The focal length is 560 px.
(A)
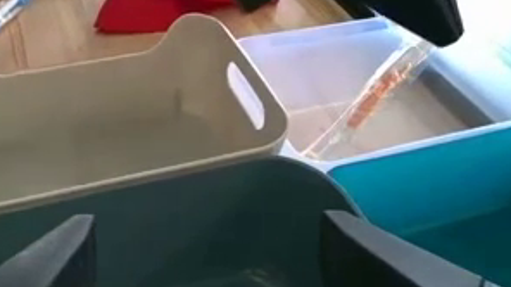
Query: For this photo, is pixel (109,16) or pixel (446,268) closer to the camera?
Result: Pixel (446,268)
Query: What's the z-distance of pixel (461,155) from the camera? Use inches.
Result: 13.1 inches
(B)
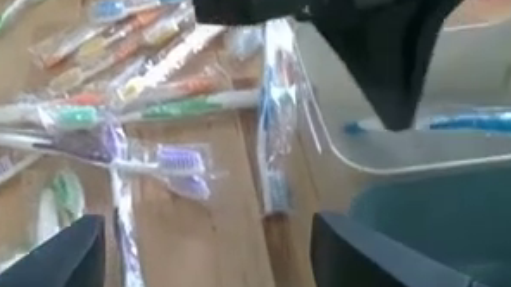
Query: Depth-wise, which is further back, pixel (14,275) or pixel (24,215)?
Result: Pixel (24,215)
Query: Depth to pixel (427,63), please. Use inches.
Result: 11.2 inches
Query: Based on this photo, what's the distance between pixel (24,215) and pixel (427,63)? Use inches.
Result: 10.3 inches
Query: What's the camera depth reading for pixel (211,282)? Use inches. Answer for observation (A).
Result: 12.0 inches
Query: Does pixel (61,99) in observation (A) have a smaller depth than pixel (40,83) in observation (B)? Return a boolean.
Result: True
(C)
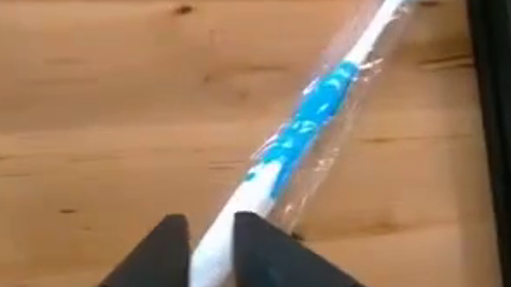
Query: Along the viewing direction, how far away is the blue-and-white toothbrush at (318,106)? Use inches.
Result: 8.6 inches
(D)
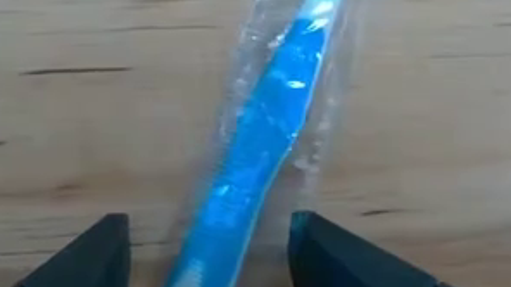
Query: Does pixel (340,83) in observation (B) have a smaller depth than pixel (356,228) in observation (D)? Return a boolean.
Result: False
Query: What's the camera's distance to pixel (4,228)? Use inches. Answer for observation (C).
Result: 6.8 inches
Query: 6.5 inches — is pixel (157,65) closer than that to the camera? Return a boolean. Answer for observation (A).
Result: False
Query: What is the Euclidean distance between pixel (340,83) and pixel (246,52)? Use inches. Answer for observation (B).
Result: 3.6 inches
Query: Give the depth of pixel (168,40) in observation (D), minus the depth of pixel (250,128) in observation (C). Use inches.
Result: -4.0 inches
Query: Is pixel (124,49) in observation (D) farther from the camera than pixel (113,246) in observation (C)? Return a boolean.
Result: False
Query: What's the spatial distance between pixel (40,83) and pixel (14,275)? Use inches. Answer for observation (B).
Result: 16.0 inches
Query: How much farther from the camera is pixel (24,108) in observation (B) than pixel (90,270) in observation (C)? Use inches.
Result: 8.4 inches
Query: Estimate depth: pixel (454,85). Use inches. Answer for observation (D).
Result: 4.9 inches
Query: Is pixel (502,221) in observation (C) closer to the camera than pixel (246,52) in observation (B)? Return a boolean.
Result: True
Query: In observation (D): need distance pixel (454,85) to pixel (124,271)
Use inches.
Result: 3.1 inches
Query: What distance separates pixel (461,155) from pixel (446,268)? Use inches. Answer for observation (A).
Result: 10.4 inches
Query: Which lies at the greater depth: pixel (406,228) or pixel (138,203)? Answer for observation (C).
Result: Pixel (406,228)
